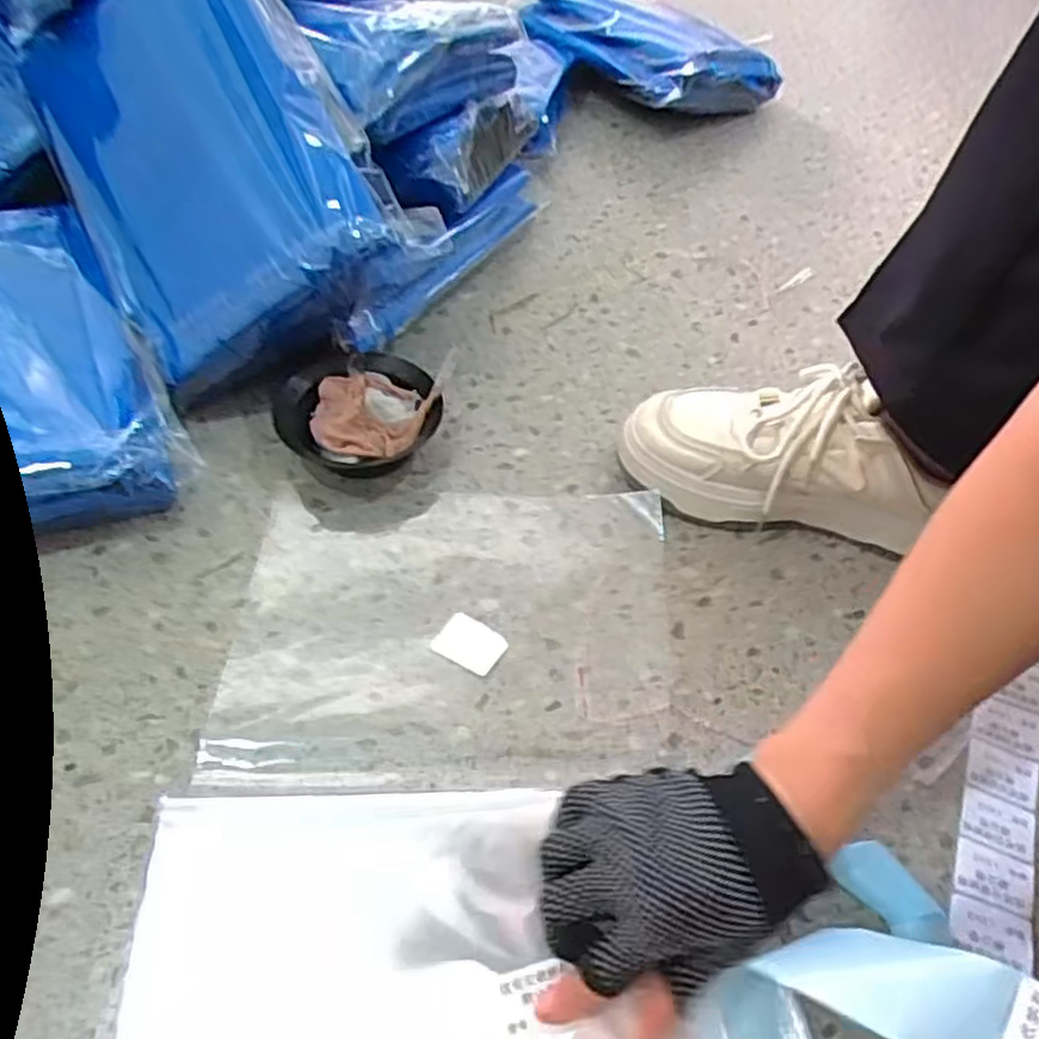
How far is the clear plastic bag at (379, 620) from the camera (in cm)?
49.1
